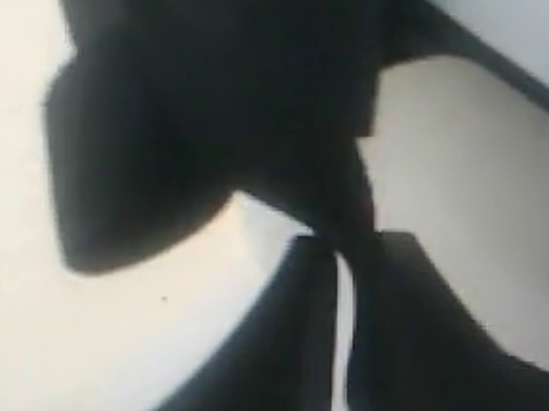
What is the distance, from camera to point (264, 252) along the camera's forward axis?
1.465ft

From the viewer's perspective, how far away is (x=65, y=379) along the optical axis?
396 mm

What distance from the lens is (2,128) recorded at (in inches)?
18.59

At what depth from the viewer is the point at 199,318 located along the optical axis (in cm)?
42.2

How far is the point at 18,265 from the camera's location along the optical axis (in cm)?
42.6

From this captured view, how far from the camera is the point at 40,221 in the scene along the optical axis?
0.442 m
